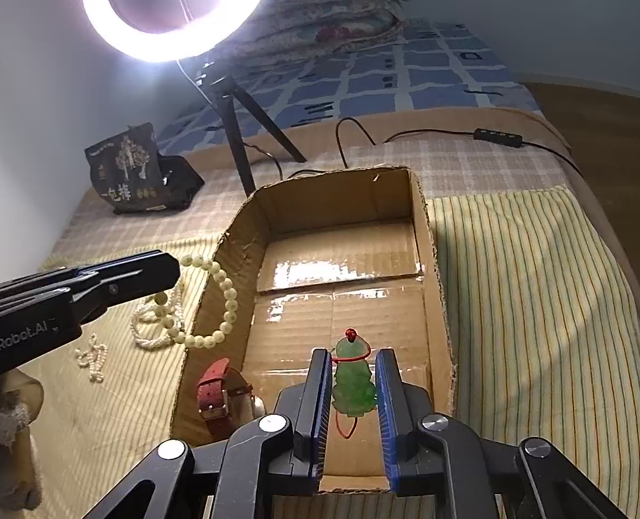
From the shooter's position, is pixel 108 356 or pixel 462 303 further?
pixel 108 356

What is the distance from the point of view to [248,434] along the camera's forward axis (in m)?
0.07

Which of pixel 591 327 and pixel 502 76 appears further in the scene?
pixel 502 76

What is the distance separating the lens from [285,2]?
0.82m

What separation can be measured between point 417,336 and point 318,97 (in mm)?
635

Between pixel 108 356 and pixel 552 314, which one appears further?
pixel 108 356

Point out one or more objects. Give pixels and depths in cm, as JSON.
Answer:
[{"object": "red-strapped watch", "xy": [215, 392], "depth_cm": 19.3}]

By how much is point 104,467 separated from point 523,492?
35.8 centimetres

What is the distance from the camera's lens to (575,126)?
93.7 cm

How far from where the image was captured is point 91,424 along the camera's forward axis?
272mm

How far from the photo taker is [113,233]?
0.52 metres

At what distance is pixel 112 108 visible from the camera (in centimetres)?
73.6

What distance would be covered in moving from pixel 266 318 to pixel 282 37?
102.9 centimetres

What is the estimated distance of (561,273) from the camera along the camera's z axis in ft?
0.77

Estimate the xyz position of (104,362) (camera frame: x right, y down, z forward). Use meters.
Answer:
(-0.261, 0.117, 0.326)

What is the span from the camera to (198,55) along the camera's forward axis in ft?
1.12

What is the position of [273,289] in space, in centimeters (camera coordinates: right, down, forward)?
(-4.3, 2.7, 31.2)

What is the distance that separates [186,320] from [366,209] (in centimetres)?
21.9
